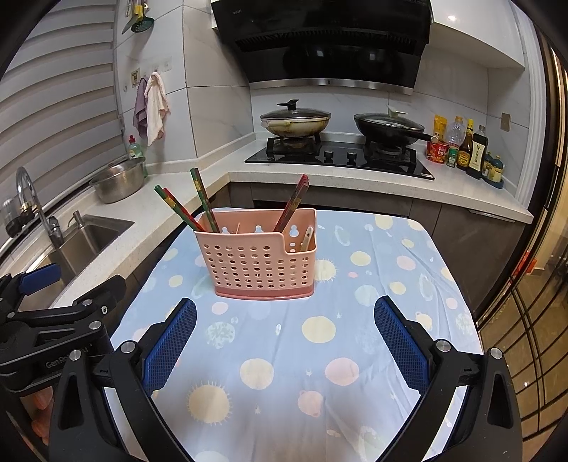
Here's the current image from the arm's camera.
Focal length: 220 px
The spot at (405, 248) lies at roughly 474 mm from the camera.
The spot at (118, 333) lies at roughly 301 mm from the camera.
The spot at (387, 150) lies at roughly 836 mm from the camera.
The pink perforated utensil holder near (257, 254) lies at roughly 321 mm from the camera.
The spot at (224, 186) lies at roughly 779 mm from the camera.
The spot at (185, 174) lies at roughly 798 mm from the camera.
